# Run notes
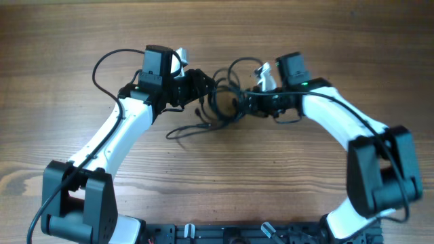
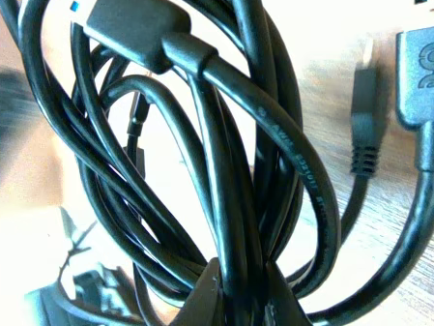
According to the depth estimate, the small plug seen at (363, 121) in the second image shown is 5.1 inches from the camera.
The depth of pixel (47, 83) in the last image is 4.1 inches.
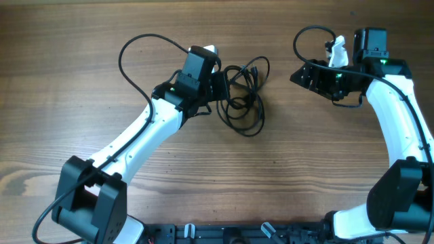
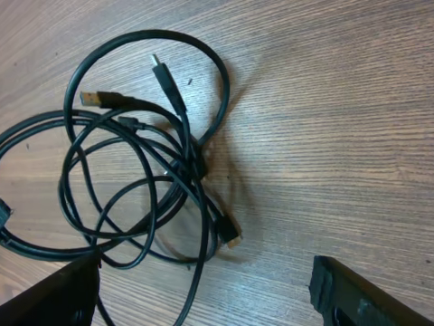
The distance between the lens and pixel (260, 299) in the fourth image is 10.2 inches.
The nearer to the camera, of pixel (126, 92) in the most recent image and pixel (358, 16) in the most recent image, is pixel (358, 16) in the most recent image.
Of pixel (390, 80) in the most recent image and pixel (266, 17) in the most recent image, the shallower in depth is pixel (390, 80) in the most recent image.
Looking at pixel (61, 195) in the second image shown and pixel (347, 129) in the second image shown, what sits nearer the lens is pixel (347, 129) in the second image shown.
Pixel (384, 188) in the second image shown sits 5.3 inches from the camera.
